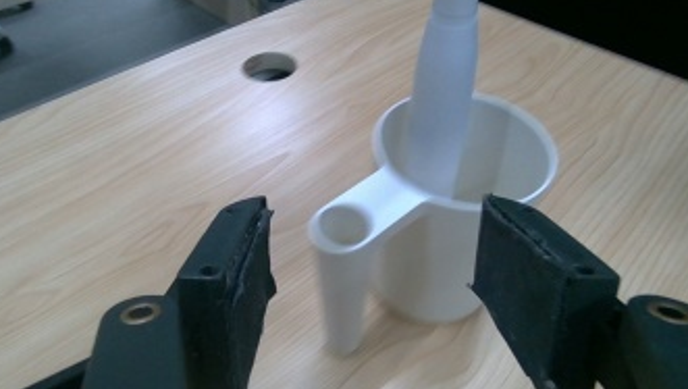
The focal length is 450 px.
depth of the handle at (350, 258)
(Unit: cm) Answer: Depth: 17.1 centimeters.
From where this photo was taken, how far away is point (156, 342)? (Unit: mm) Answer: I'd say 60 millimeters.
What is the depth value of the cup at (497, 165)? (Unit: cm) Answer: Around 23.0 centimeters.
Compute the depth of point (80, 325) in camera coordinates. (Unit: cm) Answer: I'd say 23.5 centimeters.
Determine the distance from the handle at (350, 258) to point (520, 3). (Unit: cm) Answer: Approximately 79.8 centimeters.
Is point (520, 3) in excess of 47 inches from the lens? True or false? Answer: false
